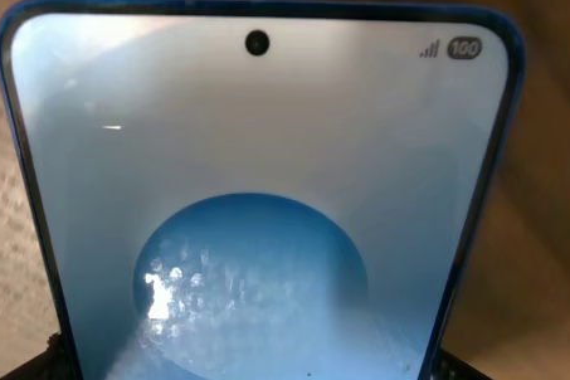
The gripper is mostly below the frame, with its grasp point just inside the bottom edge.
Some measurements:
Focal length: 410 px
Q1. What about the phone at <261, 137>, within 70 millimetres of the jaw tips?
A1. yes

